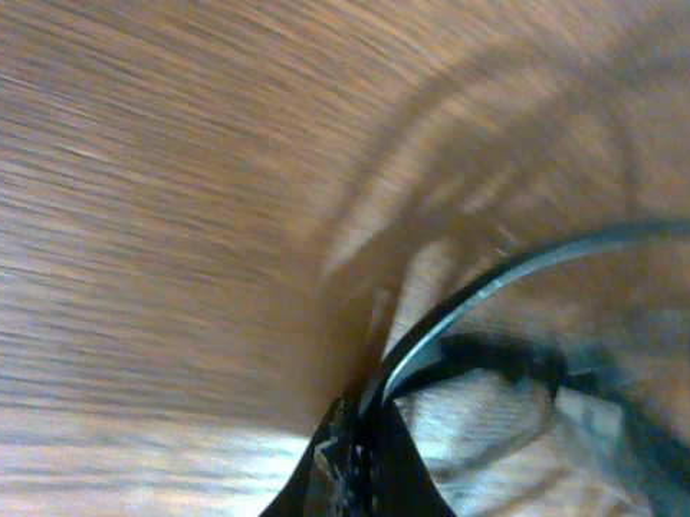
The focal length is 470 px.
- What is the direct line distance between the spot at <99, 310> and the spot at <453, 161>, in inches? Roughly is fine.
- About 3 inches, straight-line.
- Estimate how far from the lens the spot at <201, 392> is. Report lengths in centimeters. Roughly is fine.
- The depth is 9 centimeters.
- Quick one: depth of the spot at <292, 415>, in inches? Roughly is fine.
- 4 inches from the camera.
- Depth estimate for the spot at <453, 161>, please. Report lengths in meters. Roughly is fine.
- Roughly 0.09 meters from the viewpoint.
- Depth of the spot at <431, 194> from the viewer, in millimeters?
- Maybe 93 millimeters.
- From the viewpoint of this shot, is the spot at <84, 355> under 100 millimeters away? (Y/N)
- Y.
